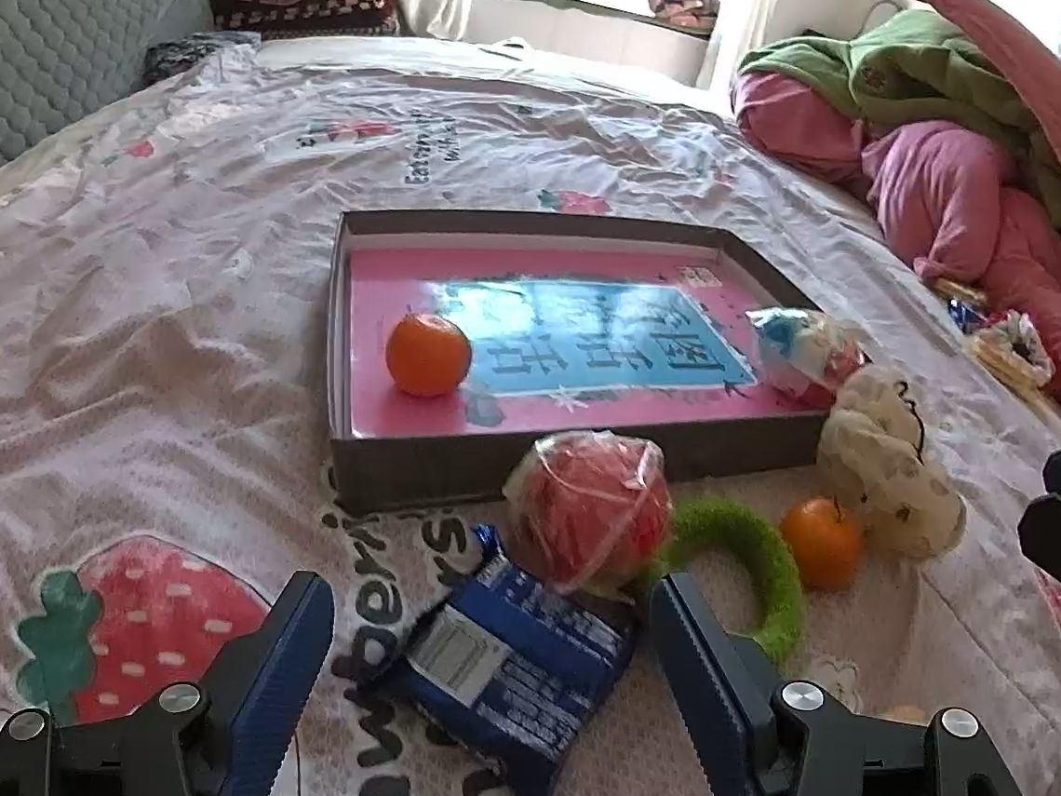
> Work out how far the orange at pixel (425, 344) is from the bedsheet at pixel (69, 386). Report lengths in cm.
19.1 cm
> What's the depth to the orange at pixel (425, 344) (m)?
0.252 m
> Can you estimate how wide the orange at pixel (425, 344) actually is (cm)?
3.9 cm
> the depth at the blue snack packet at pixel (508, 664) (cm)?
15.6 cm
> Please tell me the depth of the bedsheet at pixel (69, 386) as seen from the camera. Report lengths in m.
0.237 m
